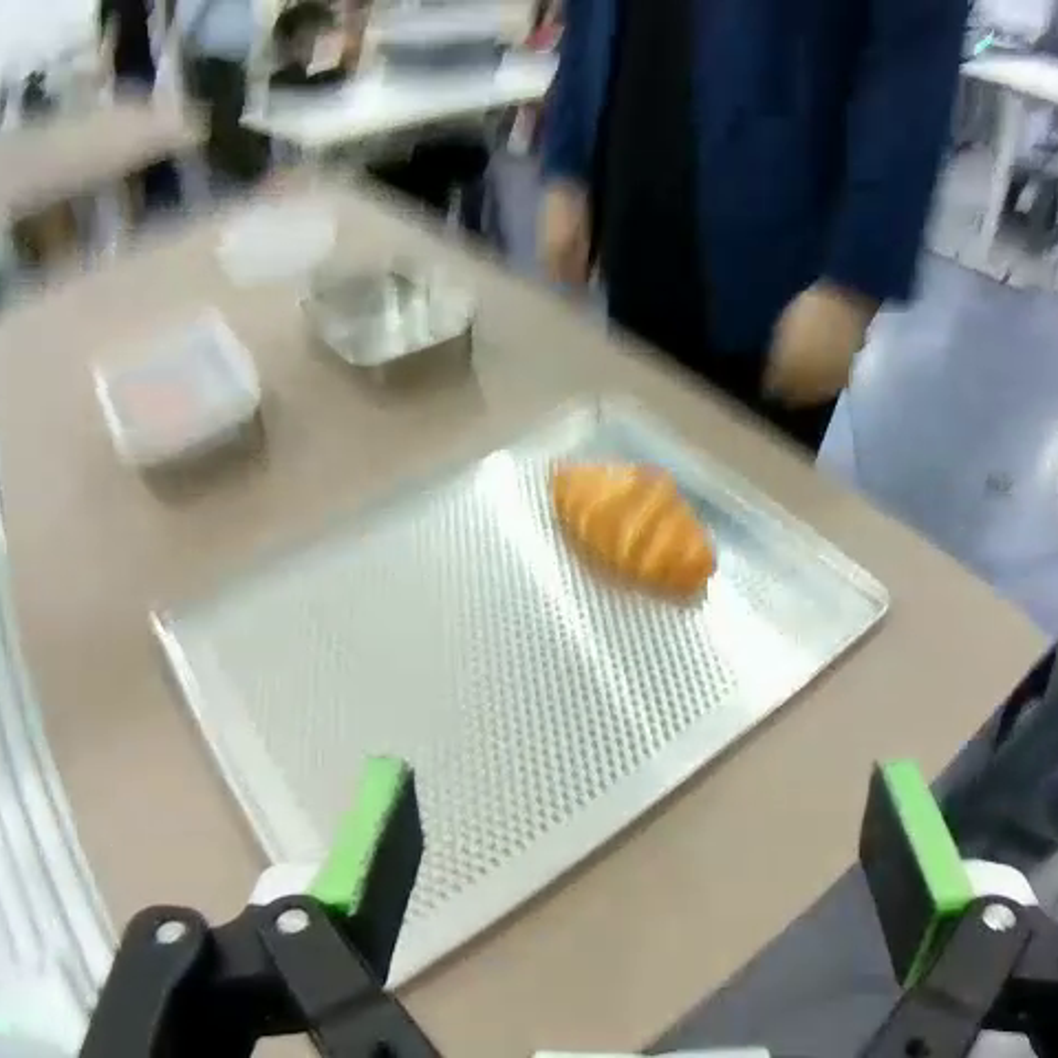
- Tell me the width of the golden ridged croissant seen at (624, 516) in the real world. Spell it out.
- ten centimetres
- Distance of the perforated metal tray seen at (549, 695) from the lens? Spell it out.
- forty-seven centimetres
